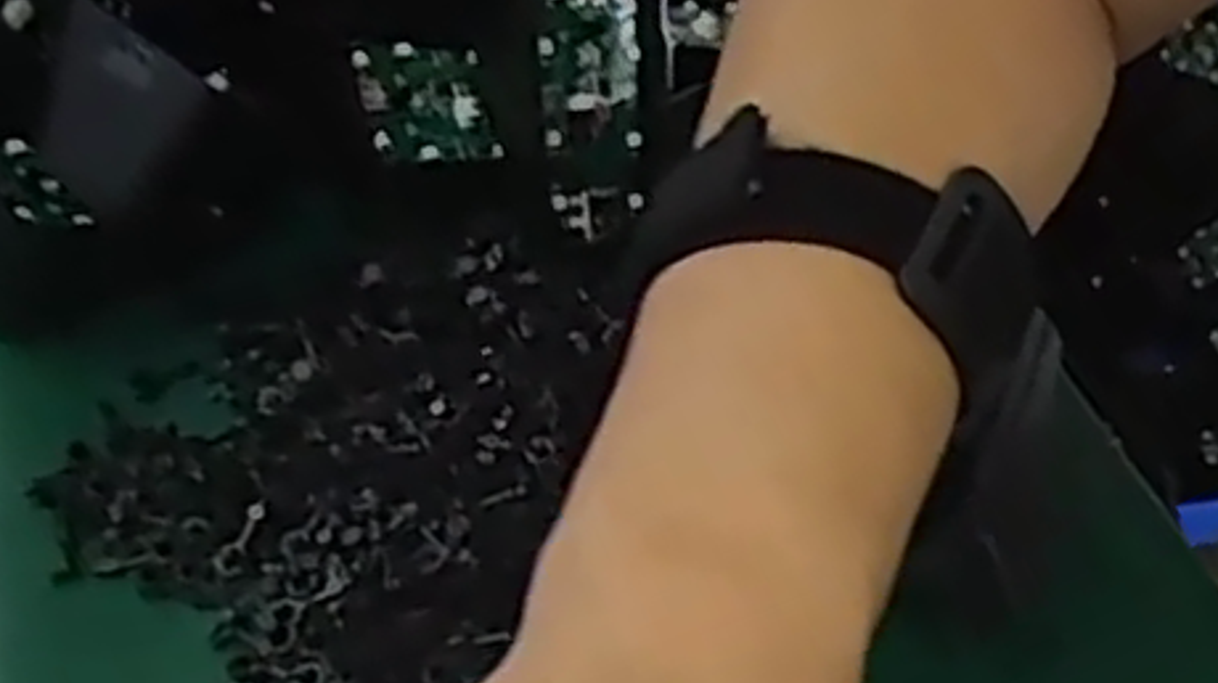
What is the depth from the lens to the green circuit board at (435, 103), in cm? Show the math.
Edges: (352, 49), (503, 156)
Real span across the line of sight ≈ 4.8 cm
Apparent span = √((503 - 352)² + (156 - 49)²) = 185 px
Focal length ≈ 1580 px
Depth = focal length · real span / apparent span = 1580 · 4.8 / 185 = 41.0 cm
